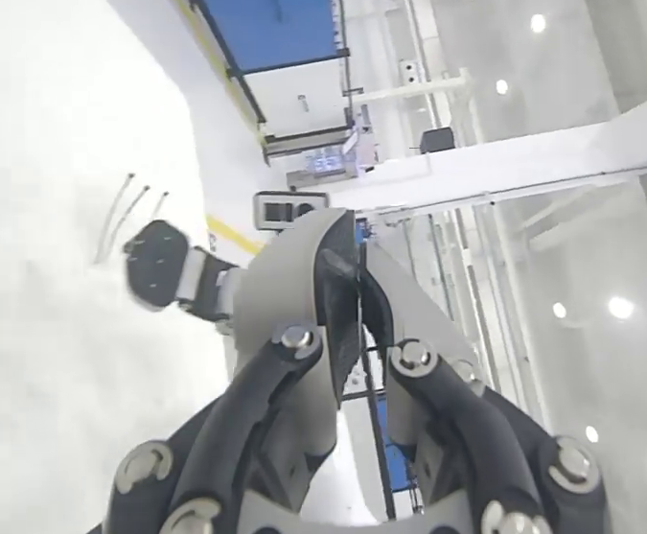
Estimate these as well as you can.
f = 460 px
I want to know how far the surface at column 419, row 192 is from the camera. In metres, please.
3.392 metres.

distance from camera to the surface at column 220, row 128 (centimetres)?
308.3 centimetres.

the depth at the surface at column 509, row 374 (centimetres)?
514.5 centimetres.

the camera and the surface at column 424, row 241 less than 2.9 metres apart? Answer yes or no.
No.

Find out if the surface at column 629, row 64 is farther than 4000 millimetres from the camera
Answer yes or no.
No.

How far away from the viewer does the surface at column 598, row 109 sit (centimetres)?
323.2 centimetres.

